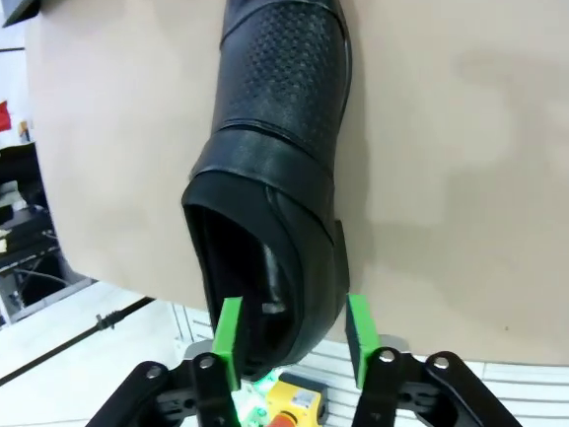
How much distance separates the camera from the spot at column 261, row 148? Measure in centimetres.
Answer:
Around 15.9 centimetres.
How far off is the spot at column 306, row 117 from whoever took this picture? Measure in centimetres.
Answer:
Around 16.9 centimetres.
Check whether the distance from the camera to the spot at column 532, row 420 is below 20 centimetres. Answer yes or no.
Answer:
No.
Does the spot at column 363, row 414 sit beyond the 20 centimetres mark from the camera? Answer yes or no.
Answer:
No.
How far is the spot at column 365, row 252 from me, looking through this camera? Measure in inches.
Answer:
Around 9.2 inches.
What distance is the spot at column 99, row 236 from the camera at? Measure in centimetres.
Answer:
Around 41.6 centimetres.
